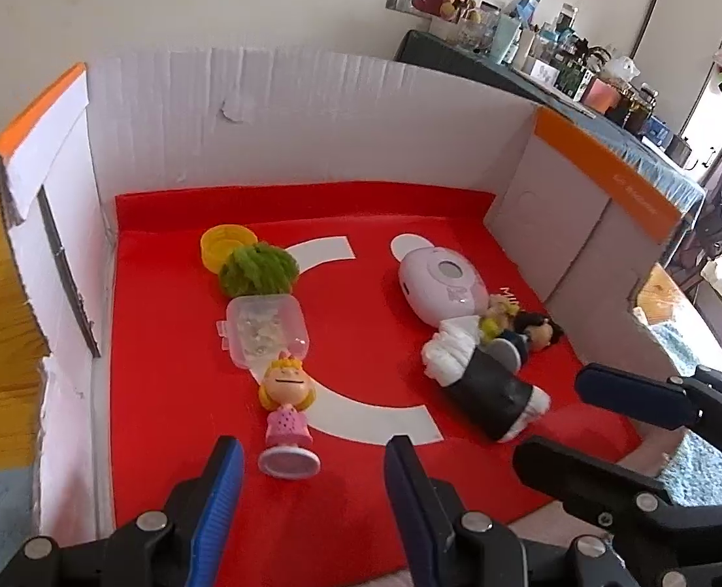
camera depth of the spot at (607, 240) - 21.0 centimetres
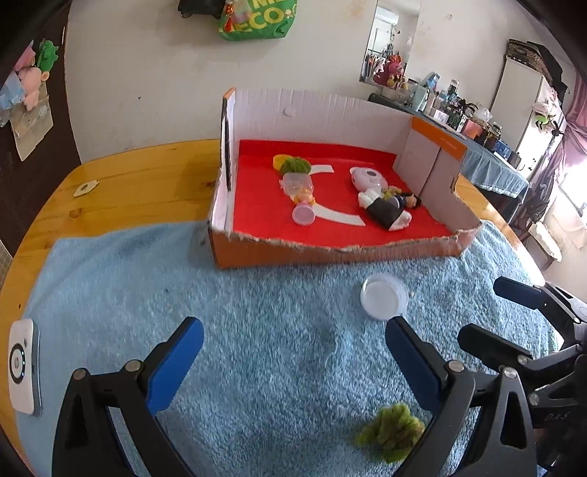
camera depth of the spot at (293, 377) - 13.1 centimetres
